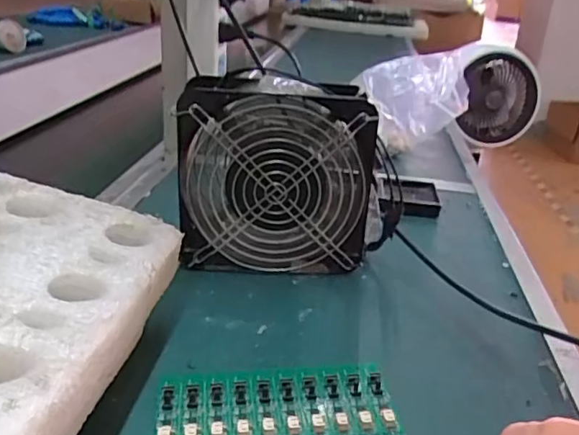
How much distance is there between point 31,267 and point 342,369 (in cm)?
19.2

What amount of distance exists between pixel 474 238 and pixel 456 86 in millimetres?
254

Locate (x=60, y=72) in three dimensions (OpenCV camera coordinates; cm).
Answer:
(-41.5, -26.3, 105.6)

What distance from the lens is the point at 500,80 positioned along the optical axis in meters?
1.359

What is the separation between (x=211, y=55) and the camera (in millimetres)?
667

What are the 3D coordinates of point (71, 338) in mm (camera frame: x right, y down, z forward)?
(-93, 52, 247)

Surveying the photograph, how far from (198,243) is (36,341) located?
8.96 inches

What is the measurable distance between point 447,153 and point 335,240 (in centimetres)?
45.6

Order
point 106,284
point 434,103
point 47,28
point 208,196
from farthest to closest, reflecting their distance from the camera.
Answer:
point 47,28
point 434,103
point 208,196
point 106,284

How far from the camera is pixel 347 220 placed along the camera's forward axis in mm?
459

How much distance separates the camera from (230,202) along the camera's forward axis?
44.9 cm

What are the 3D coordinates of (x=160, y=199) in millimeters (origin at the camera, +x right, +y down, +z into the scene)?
(-138, -20, 613)

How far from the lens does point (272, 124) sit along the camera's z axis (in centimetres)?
41.9

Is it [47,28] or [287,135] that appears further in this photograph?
[47,28]

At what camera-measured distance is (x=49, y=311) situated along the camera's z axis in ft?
0.864

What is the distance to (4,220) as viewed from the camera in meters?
0.332

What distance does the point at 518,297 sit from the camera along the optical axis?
46.1 centimetres

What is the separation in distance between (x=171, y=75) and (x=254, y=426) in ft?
1.438

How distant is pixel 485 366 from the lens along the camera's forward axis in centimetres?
38.1

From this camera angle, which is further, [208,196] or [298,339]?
[208,196]

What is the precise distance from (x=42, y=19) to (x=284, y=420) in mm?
1861

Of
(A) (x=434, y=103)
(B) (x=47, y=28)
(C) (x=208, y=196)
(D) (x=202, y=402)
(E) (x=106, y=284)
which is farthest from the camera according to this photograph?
(B) (x=47, y=28)

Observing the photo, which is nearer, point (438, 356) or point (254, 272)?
point (438, 356)
